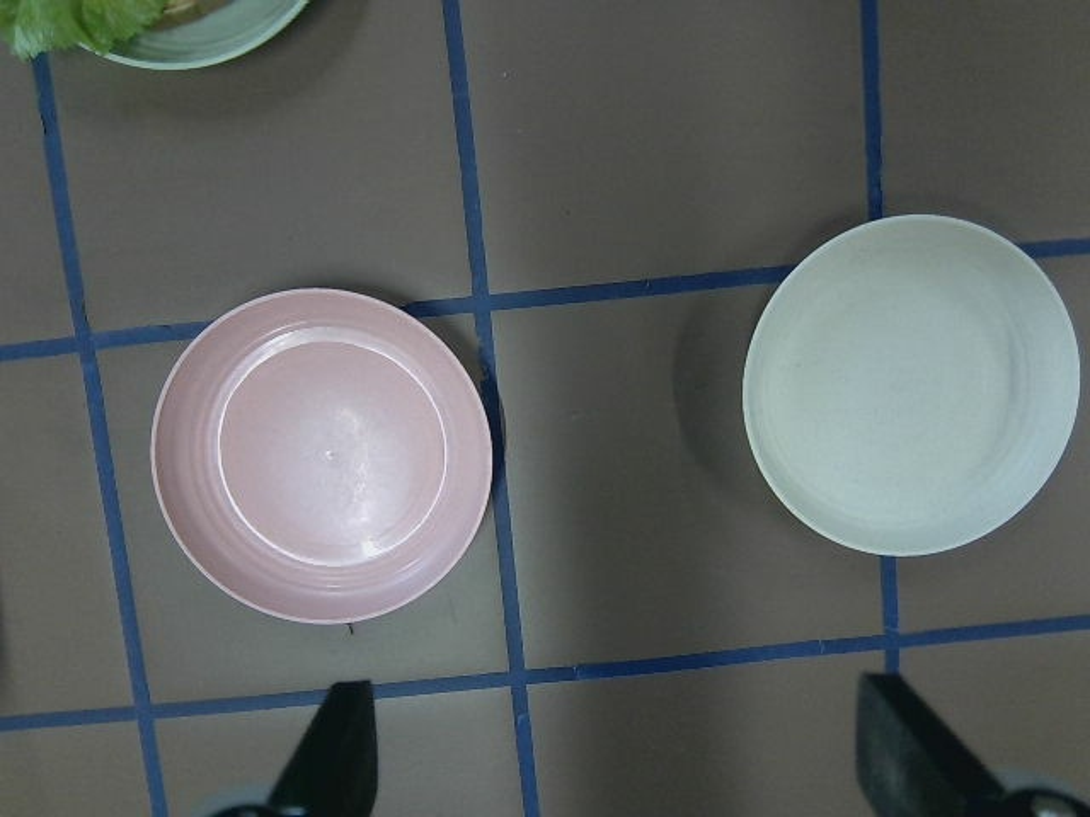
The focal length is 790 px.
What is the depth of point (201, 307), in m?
0.482
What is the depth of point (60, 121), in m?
0.466
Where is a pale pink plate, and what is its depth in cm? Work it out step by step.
Pixel: (324, 443)
Endpoints: (152, 456), (489, 456)
Apparent size = 489 - 152 = 337 px
Physical size ≈ 20.1 cm
Distance = focal length * physical size / apparent size = 790 * 20.1 / 337 = 47.1 cm
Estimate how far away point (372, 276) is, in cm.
48.0
